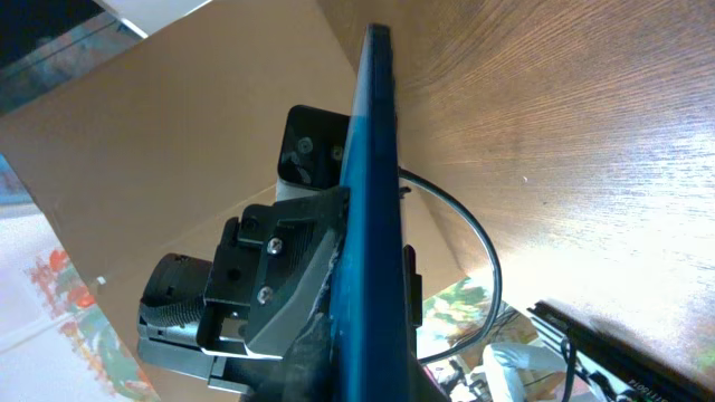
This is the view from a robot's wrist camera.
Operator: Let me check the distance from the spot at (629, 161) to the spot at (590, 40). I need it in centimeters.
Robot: That's roughly 8.0 cm.
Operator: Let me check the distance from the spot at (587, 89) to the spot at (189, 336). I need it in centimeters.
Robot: That's roughly 29.9 cm.
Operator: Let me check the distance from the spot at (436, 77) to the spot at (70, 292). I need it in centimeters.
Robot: That's roughly 270.3 cm.
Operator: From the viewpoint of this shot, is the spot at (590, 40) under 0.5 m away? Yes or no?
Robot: Yes.
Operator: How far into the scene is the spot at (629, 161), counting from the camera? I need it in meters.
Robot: Close to 0.228 m.
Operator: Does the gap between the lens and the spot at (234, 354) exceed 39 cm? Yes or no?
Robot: No.
